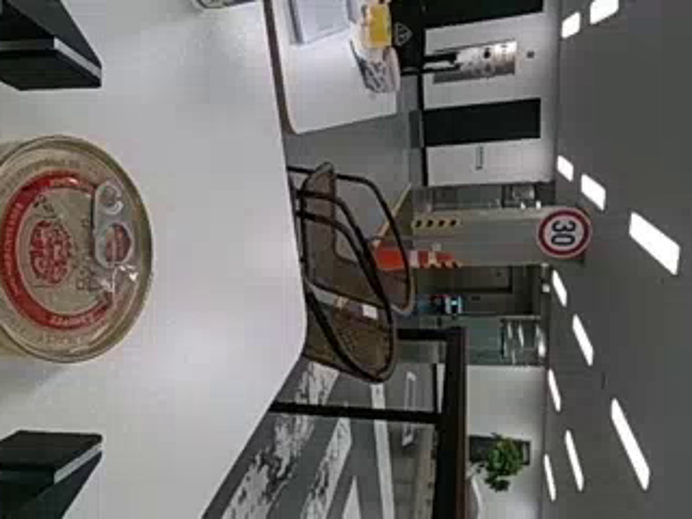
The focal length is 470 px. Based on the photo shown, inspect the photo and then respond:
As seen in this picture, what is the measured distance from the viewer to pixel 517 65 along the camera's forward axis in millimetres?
7663

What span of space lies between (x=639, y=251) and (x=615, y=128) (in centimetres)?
150.8

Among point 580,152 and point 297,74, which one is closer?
point 297,74

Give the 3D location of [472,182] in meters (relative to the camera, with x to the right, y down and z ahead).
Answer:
(2.189, -1.338, 8.248)

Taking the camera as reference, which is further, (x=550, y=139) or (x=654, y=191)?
(x=550, y=139)

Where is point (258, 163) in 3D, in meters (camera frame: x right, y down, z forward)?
(-0.070, -0.077, 0.370)

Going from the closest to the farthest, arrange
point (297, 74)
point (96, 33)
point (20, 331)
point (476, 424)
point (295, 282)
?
point (20, 331), point (96, 33), point (295, 282), point (297, 74), point (476, 424)

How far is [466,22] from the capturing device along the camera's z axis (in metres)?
7.821

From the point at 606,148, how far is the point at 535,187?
7.606 feet

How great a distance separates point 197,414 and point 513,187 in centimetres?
840.2

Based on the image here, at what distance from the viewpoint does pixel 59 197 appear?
5.92 inches

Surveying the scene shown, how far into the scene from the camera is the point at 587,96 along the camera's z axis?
6.321 meters

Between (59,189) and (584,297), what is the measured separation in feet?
24.249

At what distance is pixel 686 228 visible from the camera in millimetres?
3818

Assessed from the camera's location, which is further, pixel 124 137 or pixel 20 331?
pixel 124 137

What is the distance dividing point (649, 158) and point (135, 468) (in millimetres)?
5270

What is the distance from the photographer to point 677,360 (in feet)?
13.190

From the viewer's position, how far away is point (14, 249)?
134 millimetres

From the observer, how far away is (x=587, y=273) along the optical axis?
6.501 meters

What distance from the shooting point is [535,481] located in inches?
339.90

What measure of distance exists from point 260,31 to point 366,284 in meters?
1.408

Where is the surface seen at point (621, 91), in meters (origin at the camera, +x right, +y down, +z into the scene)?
(2.967, -1.811, 5.131)

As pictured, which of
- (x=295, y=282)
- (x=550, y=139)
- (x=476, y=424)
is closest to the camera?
(x=295, y=282)
